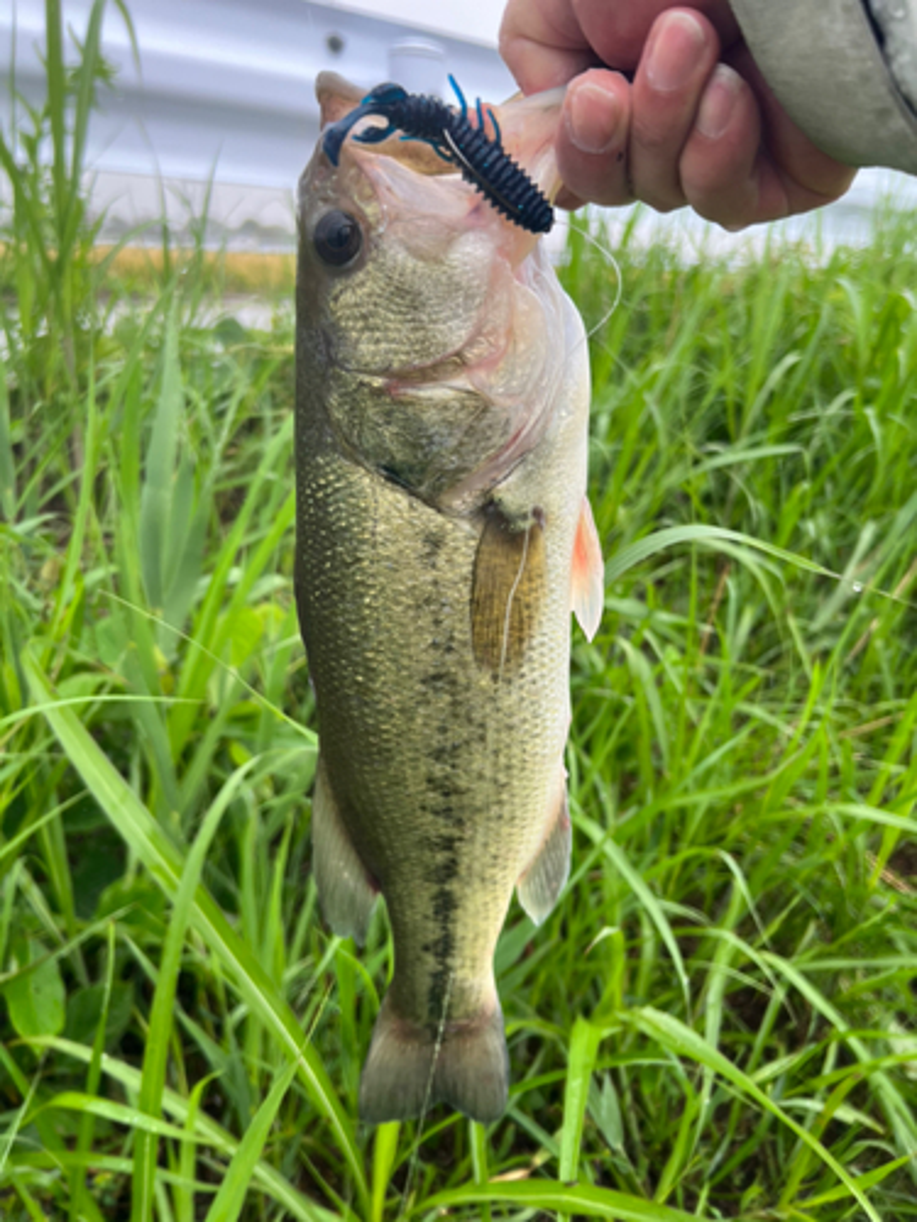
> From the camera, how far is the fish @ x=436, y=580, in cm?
35.2 cm
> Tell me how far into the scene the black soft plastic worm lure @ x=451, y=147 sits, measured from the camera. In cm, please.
29.1 cm
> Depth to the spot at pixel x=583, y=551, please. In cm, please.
38.2 cm
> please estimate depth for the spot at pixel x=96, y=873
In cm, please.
50.2 cm
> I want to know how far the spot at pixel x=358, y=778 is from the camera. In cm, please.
36.6 cm
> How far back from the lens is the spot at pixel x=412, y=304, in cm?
35.5 cm
